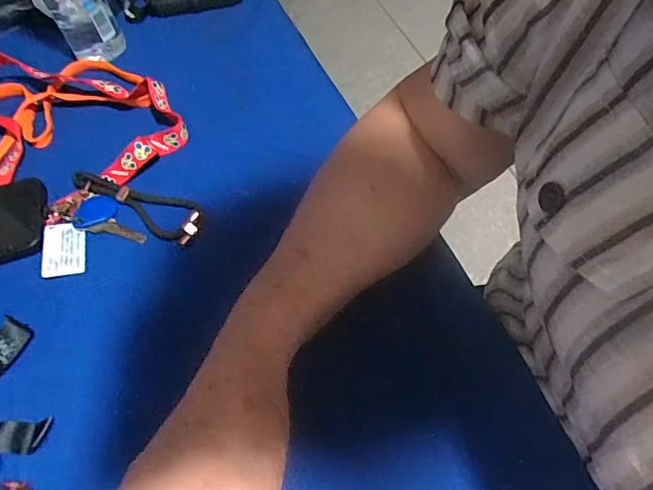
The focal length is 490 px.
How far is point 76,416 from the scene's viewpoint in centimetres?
33.2

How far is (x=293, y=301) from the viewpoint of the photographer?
0.278 metres

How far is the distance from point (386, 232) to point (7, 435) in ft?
0.906

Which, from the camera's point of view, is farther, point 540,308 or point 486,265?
point 486,265

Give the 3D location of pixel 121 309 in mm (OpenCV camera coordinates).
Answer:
(-154, 48, 371)

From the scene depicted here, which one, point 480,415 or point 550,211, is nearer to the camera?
point 550,211

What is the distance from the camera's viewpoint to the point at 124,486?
0.217 metres

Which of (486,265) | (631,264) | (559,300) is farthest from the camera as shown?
(486,265)

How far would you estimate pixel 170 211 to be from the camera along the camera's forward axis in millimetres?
405

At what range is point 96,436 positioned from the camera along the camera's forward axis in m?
0.324

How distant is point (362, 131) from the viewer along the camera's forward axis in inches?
13.53

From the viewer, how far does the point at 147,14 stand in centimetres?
56.3

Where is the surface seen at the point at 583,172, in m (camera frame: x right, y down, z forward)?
(0.101, -0.029, 0.187)

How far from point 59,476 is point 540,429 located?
0.977 feet

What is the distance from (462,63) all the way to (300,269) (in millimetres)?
150

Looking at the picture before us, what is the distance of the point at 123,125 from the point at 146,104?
0.102 feet

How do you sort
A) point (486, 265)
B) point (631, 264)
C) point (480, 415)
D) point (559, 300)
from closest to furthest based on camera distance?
point (631, 264), point (559, 300), point (480, 415), point (486, 265)

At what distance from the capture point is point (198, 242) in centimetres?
39.2

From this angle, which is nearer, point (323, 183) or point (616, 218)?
point (616, 218)

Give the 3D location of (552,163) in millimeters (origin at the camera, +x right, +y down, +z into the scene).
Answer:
(95, -34, 200)

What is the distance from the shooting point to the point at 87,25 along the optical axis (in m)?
0.503

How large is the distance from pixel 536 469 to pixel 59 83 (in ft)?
1.758

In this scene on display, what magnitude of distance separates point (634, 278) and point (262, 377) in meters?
0.167
